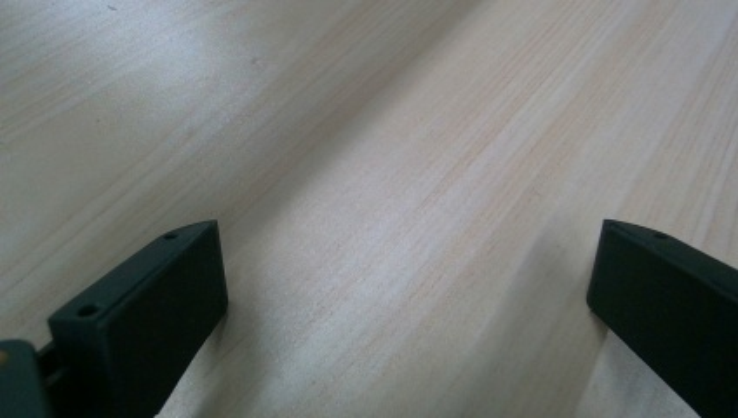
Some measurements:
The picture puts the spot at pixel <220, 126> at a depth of 0.146 m.
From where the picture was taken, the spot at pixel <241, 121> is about 0.147 m away.
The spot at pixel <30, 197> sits 0.129 m from the camera.
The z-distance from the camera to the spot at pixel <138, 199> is 0.123 m.
